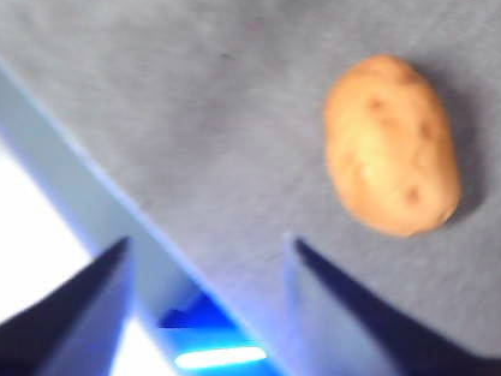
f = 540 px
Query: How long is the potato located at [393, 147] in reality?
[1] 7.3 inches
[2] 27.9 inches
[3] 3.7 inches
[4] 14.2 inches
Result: [3] 3.7 inches
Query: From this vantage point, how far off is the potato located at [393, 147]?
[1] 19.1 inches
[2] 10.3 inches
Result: [2] 10.3 inches
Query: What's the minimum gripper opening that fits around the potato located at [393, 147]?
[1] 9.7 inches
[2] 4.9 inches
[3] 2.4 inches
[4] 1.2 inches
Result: [3] 2.4 inches
